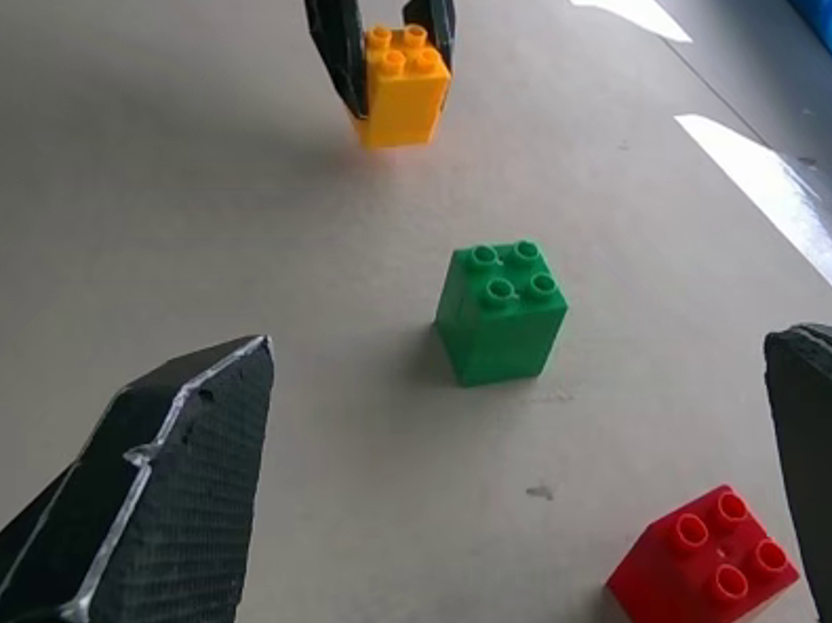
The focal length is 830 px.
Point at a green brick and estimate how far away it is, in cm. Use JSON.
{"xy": [502, 304], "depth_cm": 25.0}
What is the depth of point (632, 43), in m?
0.445
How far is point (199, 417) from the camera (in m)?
0.078
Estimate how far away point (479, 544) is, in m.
0.234
